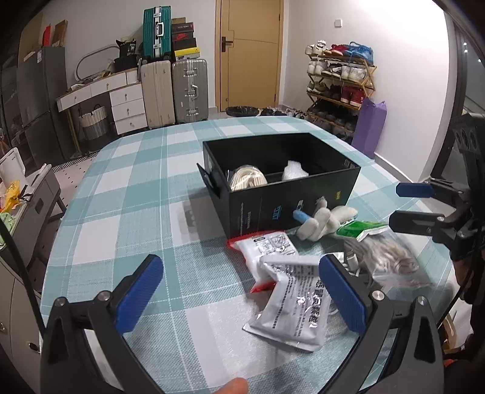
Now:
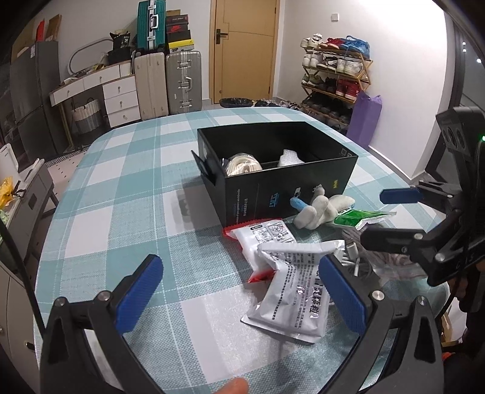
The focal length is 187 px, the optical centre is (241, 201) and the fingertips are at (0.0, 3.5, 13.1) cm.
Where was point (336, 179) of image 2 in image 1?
[339, 190]
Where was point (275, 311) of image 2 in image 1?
[276, 320]
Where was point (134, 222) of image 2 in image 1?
[141, 232]
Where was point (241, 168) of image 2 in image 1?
[246, 180]
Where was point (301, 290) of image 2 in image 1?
[301, 300]
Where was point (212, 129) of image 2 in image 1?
[217, 142]
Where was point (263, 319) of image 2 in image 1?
[264, 327]
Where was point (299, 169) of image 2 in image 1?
[302, 182]
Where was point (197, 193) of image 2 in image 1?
[203, 205]
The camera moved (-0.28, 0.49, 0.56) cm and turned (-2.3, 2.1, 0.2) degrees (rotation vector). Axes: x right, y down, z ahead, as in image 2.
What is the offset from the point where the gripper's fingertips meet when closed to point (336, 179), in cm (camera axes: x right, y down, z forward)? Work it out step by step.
Match in image 1: (339, 190)
Lens distortion: too large to triangulate
Estimated depth ≈ 20.6 cm
Right of the camera ≈ 11.7 cm
Down from the camera ≈ -2.7 cm
From the fingertips = (right, down, depth) - fingertips = (11.7, -2.7, 20.6) - (0.0, 3.5, 13.1) = (11.7, -6.2, 7.5) cm
If I closed now, would that point be between the fingertips? no
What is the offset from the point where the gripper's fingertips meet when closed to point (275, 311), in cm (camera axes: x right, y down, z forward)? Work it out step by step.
Match in image 1: (276, 320)
Lens distortion: too large to triangulate
Estimated depth ≈ 12.1 cm
Right of the camera ≈ 2.6 cm
Down from the camera ≈ 8.3 cm
From the fingertips = (right, down, depth) - fingertips = (2.6, 8.3, 12.1) - (0.0, 3.5, 13.1) = (2.6, 4.8, -1.0) cm
If I closed now, would that point be between the fingertips? no
